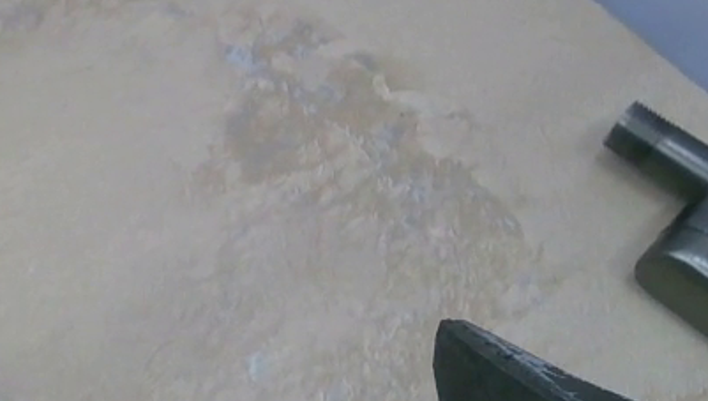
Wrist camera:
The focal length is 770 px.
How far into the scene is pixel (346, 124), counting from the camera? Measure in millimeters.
Depth: 314 millimeters.

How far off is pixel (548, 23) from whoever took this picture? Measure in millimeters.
Roughly 356 millimeters.

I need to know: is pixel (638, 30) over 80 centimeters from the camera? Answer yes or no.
no

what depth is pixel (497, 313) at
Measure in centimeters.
Roughly 27.1 centimeters.

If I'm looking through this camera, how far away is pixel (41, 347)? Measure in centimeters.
Its depth is about 24.5 centimeters.

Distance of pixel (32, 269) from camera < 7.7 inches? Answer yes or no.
no

